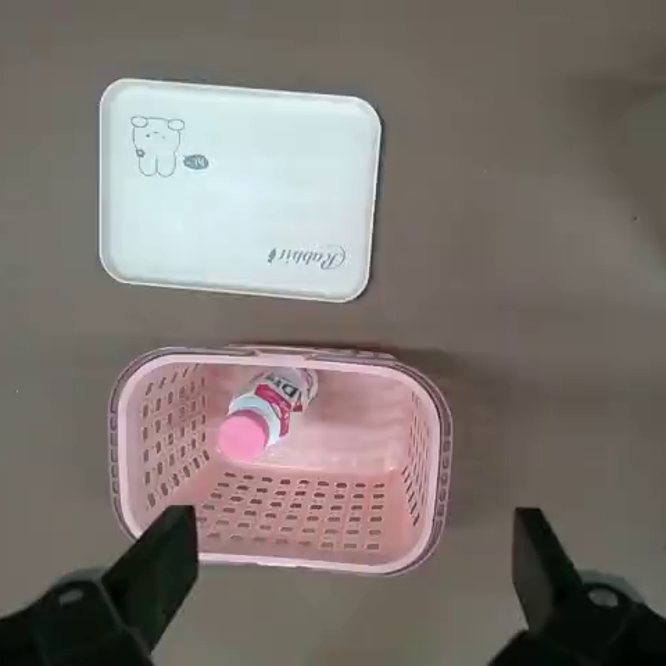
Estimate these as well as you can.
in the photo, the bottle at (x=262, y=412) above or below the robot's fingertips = above
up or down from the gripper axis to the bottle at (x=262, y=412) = down
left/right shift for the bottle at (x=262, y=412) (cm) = 10.1 to the left
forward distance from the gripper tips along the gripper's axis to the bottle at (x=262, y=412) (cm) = 29.1
